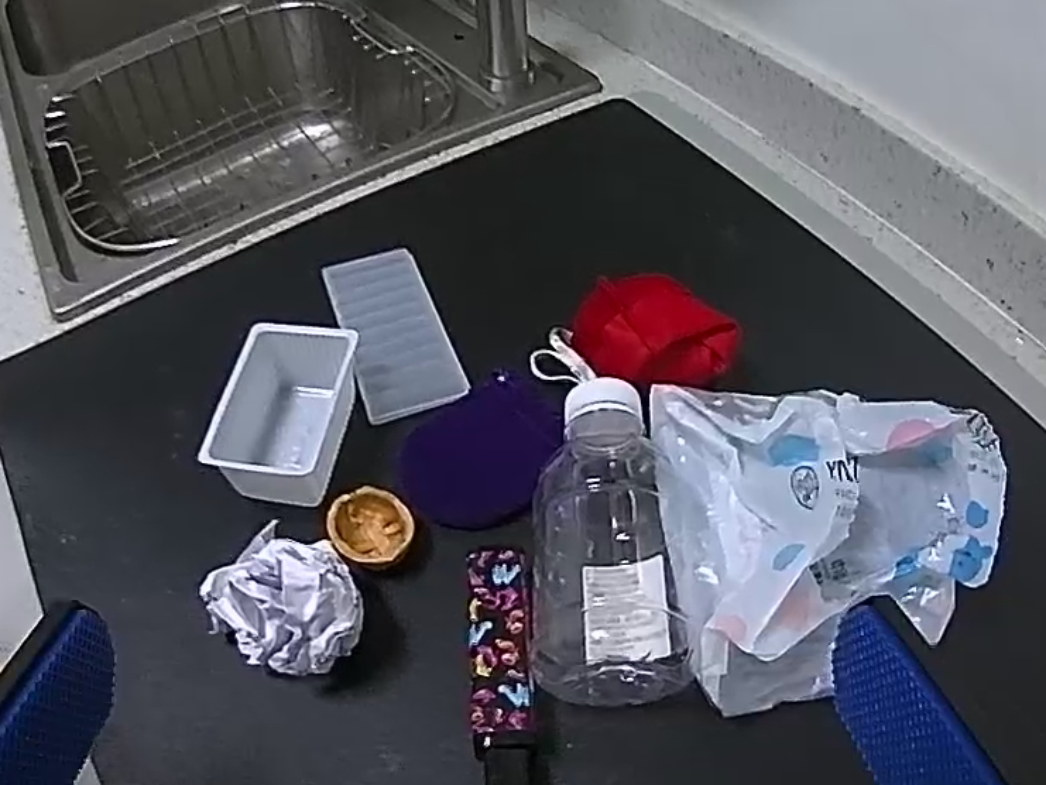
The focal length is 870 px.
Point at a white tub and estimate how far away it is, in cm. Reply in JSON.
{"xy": [281, 435], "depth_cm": 40.3}
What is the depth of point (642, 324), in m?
0.374
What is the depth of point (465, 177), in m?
0.528
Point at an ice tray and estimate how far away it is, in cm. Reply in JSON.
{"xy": [394, 336], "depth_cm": 43.0}
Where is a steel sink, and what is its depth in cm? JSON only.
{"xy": [243, 108], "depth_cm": 80.3}
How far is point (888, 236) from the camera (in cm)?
47.0
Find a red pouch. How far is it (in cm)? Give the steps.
Position in the image: (659, 329)
Endpoints: (578, 304), (734, 363)
Apparent size = sqrt((734 - 578)^2 + (363 - 304)^2) = 167 px
Actual size ≈ 7.5 cm
Depth = focal length * actual size / apparent size = 870 * 7.5 / 167 = 39.1 cm
